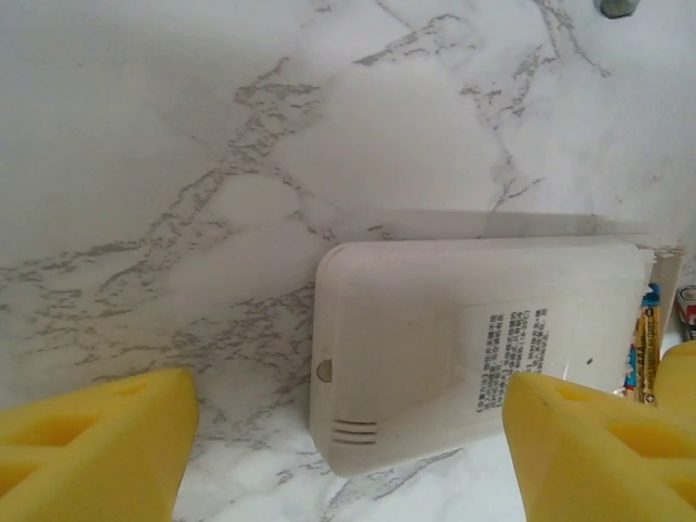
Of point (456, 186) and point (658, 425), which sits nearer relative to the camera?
point (658, 425)

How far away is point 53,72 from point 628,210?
15.7 cm

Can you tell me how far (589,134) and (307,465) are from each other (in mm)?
122

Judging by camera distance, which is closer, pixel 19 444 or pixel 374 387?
pixel 19 444

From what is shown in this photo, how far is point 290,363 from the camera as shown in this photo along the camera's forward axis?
0.100 m

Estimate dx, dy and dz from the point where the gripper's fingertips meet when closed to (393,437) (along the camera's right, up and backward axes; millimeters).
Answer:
(9, -10, 0)

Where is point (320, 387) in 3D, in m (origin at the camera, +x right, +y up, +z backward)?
(-0.006, -0.029, -0.095)

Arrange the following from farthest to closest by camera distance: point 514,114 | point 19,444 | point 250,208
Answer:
point 514,114 → point 250,208 → point 19,444

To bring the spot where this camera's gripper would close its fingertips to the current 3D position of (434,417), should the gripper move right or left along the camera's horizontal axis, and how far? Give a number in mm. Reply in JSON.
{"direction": "right", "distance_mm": 19}

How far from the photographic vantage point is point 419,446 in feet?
0.325

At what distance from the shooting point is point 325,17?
8.7cm

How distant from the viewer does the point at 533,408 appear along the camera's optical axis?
8.1cm

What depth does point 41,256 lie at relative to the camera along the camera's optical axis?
0.076 meters

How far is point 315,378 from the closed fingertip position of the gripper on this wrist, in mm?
9

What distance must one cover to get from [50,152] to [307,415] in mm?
78

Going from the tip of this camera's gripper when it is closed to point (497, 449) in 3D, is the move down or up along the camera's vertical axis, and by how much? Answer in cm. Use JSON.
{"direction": "down", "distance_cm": 3.2}

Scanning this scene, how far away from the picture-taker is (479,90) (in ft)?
0.345

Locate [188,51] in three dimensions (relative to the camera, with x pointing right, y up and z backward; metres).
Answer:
(-0.029, 0.038, -0.078)

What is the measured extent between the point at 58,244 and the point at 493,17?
0.107m

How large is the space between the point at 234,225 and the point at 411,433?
61mm

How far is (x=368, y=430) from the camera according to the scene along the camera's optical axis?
0.092 meters

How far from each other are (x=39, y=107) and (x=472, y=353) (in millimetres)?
98

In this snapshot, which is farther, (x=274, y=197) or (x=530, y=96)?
(x=530, y=96)

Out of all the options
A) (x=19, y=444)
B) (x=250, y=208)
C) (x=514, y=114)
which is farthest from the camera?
(x=514, y=114)

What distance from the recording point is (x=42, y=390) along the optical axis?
0.264 feet

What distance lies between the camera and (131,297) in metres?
0.083

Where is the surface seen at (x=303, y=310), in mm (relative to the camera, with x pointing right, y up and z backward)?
(-10, -12, -99)
